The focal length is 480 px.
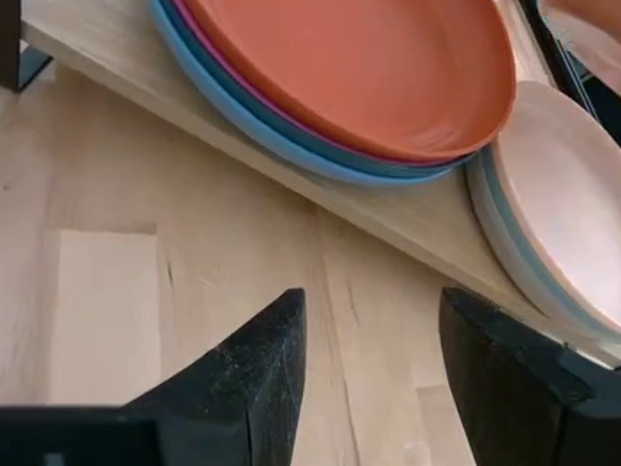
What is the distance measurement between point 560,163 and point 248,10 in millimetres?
248

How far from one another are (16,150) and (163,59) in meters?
0.076

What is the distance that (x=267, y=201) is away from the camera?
0.271 m

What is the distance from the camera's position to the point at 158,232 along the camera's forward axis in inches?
9.10

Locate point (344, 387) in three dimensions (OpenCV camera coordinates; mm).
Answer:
(18, 80, 245)

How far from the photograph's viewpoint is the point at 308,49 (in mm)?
223

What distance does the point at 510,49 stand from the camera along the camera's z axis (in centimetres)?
26.2

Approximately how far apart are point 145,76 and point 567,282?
0.233 meters

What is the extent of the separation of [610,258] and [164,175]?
11.49 inches

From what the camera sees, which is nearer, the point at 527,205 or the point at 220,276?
the point at 220,276

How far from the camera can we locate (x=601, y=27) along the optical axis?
215 mm

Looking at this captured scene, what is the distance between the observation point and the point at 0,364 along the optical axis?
17.9cm

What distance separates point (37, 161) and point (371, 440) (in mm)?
206

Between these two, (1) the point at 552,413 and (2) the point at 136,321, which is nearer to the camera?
(1) the point at 552,413

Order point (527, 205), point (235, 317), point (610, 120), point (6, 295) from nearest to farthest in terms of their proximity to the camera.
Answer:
point (6, 295) → point (235, 317) → point (527, 205) → point (610, 120)

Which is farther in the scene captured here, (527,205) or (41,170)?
(527,205)

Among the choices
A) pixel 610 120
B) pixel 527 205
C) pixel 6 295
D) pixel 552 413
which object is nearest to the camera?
pixel 552 413

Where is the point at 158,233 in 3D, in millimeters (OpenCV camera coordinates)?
(-72, 0, 231)

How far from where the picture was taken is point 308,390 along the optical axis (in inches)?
9.22

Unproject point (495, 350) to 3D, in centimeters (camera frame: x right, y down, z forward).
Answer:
(3.0, 1.9, 7.5)

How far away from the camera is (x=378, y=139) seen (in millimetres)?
187

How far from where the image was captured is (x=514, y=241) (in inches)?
10.17

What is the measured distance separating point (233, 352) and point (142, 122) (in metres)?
0.208
